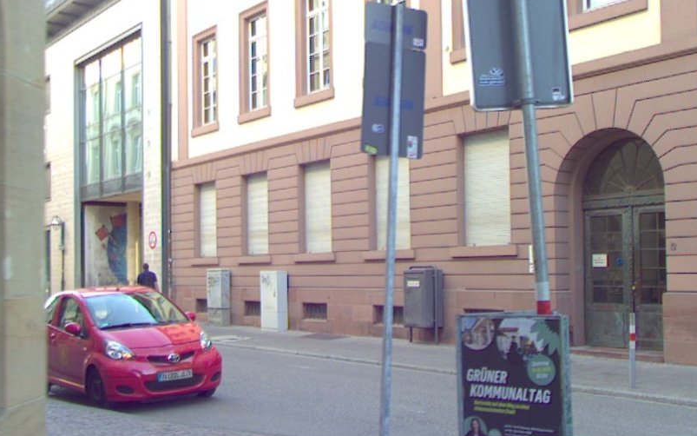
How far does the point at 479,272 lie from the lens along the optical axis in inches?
666

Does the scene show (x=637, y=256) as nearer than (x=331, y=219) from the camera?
Yes

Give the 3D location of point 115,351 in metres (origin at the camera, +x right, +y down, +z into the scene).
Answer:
(-2.81, 1.55, 10.14)

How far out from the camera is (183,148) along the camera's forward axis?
86.2 feet

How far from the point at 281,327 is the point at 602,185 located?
8.67 metres

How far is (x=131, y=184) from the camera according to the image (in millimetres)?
29996

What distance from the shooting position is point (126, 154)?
99.2 ft

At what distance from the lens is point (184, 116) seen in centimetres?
2629

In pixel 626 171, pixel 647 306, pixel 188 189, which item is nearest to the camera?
pixel 647 306

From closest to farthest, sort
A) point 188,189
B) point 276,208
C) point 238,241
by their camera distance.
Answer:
1. point 276,208
2. point 238,241
3. point 188,189

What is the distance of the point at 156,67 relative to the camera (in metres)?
28.0

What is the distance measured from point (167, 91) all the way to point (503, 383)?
18.7 meters

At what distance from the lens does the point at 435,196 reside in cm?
1784

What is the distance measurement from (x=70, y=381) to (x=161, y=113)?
58.4ft

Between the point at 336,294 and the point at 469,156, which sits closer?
the point at 469,156

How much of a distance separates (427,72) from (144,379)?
20.1ft

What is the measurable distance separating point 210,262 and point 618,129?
13.4 meters

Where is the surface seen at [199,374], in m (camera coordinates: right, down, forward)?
(-1.86, 1.86, 10.48)

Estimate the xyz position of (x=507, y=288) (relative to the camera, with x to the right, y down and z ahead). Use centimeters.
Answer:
(292, 128, 1629)

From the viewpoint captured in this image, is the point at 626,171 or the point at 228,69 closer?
the point at 626,171

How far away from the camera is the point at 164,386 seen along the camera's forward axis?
1000 centimetres

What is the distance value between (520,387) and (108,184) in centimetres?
2279

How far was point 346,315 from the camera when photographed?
20.0 m
